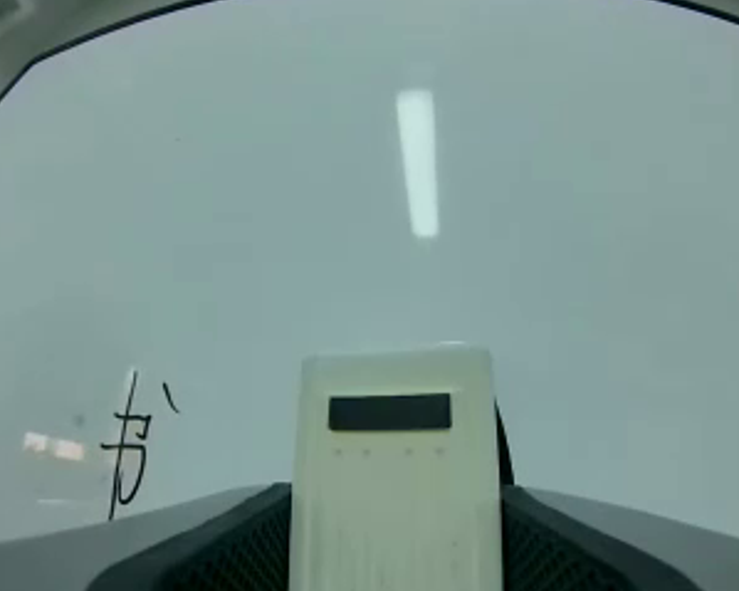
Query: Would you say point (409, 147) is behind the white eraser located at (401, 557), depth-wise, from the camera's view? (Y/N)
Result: Y.
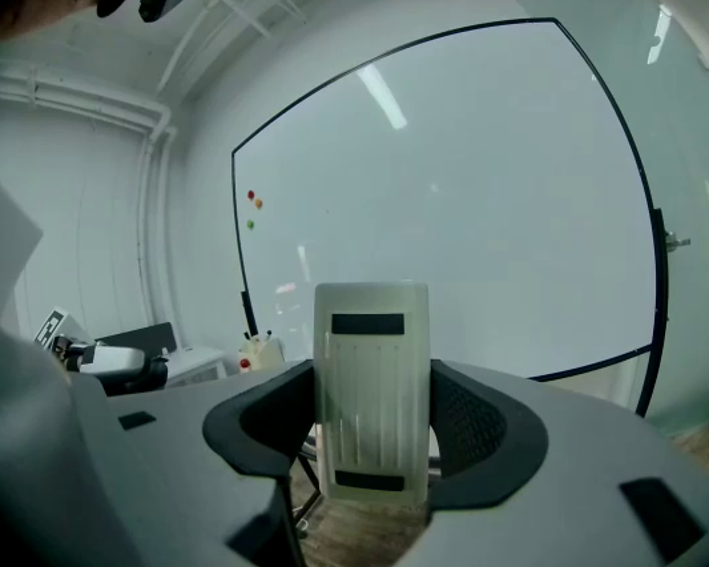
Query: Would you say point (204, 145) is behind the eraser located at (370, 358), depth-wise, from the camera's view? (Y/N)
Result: Y.
